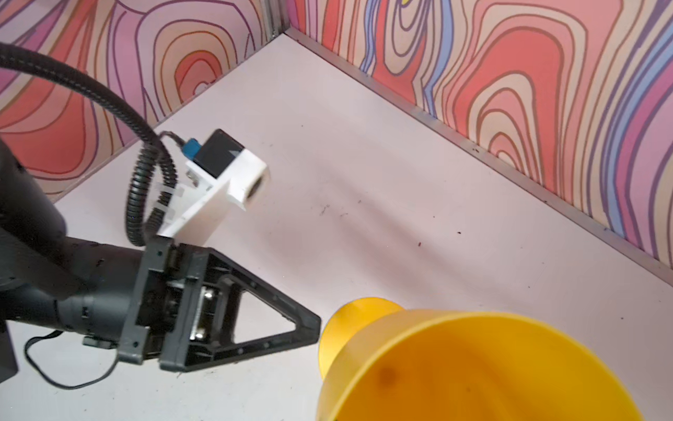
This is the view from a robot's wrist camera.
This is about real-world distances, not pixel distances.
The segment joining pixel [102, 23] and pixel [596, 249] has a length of seven hundred sixteen millimetres.
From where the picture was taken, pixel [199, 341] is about one hundred eighty-one millimetres away.
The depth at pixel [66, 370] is three hundred seventy-nine millimetres.
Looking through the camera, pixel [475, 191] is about five hundred three millimetres away.
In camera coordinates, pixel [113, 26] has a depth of five hundred ten millimetres.
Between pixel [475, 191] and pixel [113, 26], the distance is five hundred fifty-nine millimetres.
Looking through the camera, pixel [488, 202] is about four hundred ninety-three millimetres away.
